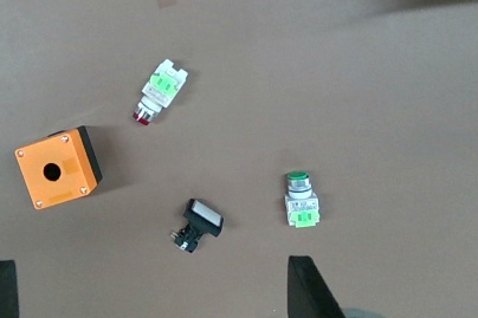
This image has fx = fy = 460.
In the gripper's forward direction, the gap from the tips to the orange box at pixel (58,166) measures 37 centimeters.
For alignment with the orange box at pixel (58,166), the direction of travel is left.
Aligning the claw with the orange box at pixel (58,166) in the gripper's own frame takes 14 centimeters left and 5 centimeters down.
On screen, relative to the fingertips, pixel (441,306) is lower.
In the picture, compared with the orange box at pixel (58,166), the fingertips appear lower.
